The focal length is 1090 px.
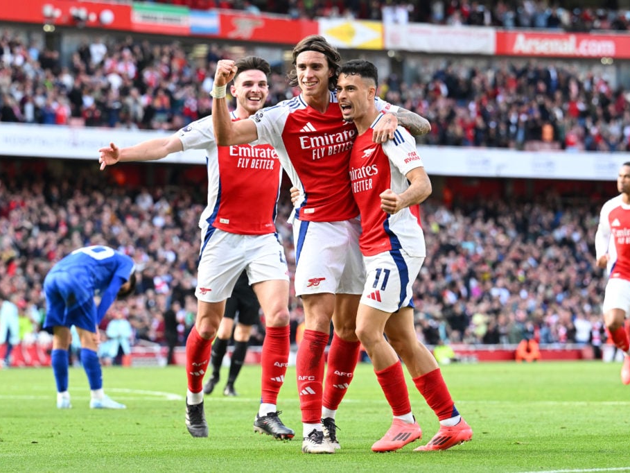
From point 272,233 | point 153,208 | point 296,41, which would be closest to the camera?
point 272,233

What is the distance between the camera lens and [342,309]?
303 inches

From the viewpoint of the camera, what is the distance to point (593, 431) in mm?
8543

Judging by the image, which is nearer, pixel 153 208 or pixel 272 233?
pixel 272 233

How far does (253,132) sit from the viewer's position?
7.30 meters

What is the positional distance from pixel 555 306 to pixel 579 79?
12.6 metres

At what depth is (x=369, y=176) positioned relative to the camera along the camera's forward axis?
24.0 feet

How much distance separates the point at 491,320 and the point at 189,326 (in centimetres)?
937

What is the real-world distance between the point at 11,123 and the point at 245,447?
25423 mm

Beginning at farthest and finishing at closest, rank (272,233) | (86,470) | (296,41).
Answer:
(296,41) → (272,233) → (86,470)

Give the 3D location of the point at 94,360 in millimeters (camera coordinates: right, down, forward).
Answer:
(-2389, 1341, 11884)

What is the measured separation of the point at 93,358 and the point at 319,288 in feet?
17.3

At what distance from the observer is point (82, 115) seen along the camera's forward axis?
3240cm

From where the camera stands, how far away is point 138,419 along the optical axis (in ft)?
33.8

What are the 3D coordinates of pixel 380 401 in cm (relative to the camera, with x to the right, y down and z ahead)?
(77, 195, 1288)

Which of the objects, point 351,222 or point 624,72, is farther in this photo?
point 624,72

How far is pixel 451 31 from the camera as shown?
1657 inches

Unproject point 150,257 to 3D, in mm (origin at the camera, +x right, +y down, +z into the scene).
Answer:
(-4562, 585, 30296)

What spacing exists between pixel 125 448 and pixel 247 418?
285cm

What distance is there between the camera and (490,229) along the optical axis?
3852cm

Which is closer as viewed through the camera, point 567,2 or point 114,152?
point 114,152

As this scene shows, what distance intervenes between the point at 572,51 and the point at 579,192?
18.6 ft

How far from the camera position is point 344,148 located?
7.53m
